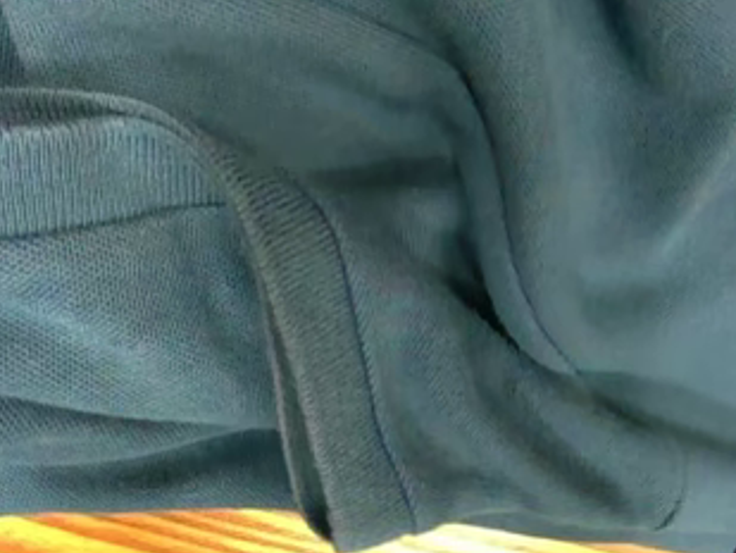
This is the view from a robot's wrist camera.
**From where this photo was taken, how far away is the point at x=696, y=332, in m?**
0.226 m

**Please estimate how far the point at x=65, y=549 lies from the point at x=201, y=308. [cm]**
8.2 cm

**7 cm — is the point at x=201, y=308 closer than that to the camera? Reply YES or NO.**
NO

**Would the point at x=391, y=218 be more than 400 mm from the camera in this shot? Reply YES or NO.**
NO

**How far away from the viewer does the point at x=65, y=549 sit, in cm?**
19.4 cm

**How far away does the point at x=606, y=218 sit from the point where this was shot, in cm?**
19.6 cm

